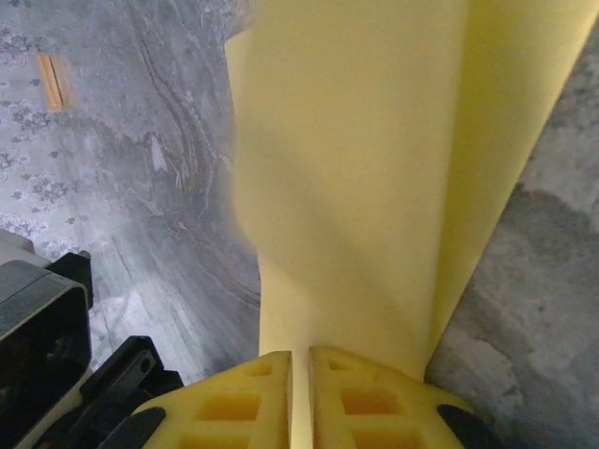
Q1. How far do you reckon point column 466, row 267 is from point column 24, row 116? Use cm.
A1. 73.4 cm

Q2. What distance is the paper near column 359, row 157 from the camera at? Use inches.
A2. 2.8 in

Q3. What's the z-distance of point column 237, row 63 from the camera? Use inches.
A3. 3.9 in

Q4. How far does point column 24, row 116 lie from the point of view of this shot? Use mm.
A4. 595 mm

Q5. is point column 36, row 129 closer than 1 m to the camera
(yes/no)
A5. yes

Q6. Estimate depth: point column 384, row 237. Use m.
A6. 0.072 m

